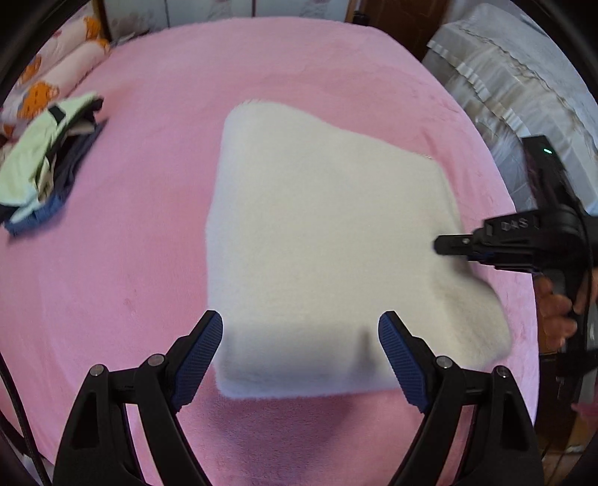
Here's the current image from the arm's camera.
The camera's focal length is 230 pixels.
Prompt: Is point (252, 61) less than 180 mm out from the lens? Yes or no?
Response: No.

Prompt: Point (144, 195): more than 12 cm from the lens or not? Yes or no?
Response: Yes.

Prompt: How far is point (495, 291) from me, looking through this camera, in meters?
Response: 0.26 m.

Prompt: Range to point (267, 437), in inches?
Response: 7 in.

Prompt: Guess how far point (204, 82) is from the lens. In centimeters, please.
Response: 36 cm.

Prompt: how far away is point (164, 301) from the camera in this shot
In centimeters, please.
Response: 21 cm.

